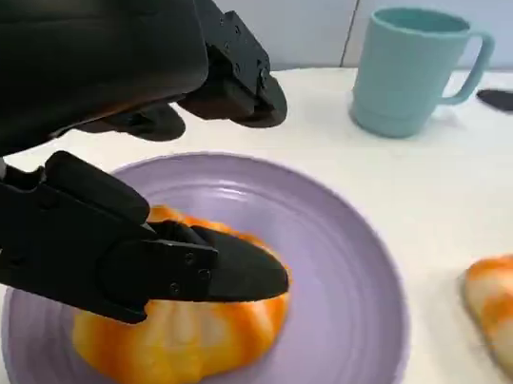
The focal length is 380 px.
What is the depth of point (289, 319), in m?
0.185
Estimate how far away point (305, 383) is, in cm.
16.1
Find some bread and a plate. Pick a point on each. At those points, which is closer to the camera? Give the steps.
Bread: pixel (188, 339), depth ~ 15.6 cm
Plate: pixel (352, 262), depth ~ 20.2 cm
Depths: 15.6 < 20.2
Closer: bread
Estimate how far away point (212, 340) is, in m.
0.159
